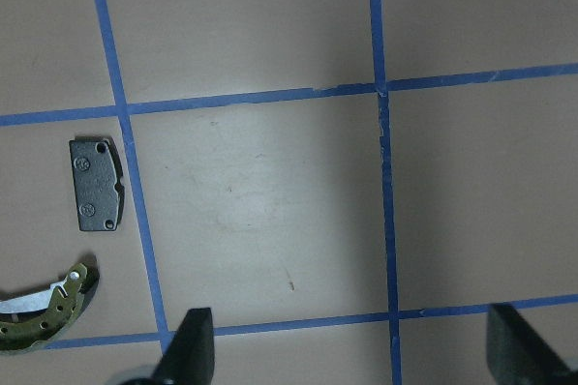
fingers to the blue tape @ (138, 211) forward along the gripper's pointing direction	27.4 centimetres.
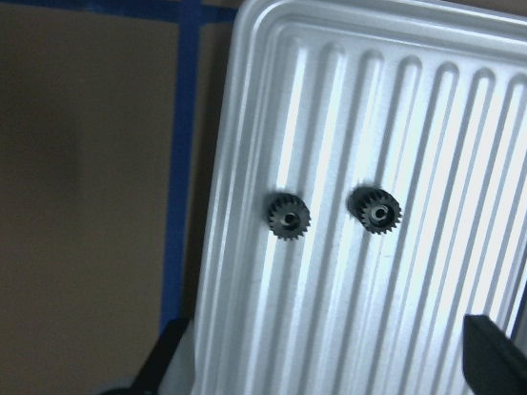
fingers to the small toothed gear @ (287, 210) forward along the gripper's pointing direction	6.3 centimetres.
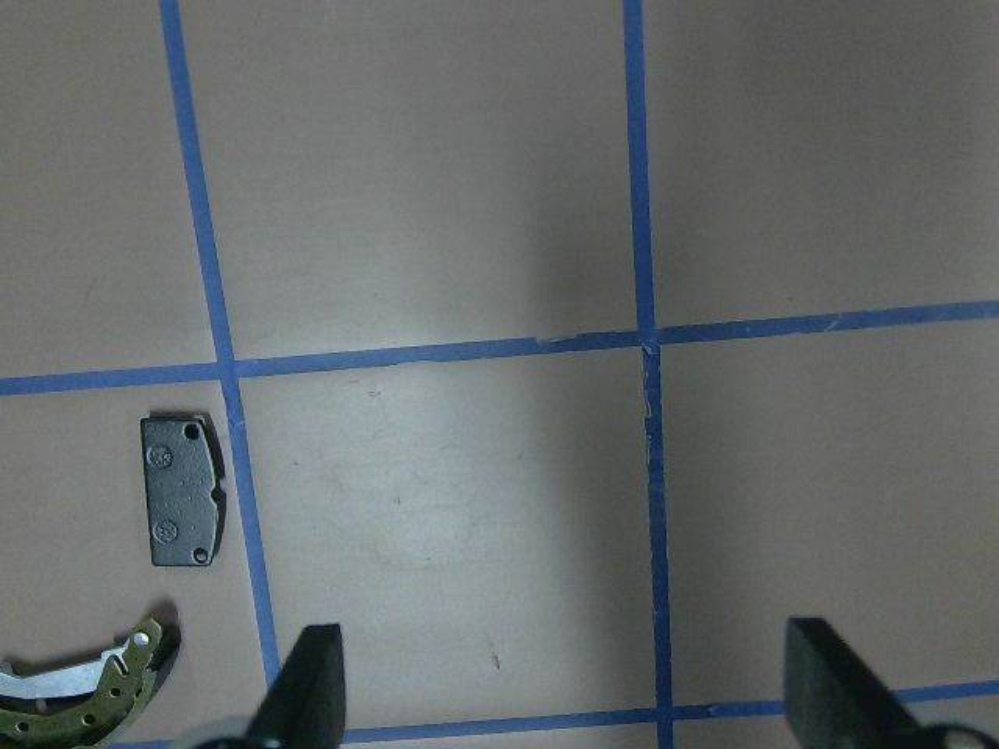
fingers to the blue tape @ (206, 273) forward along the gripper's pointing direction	25.3 centimetres.
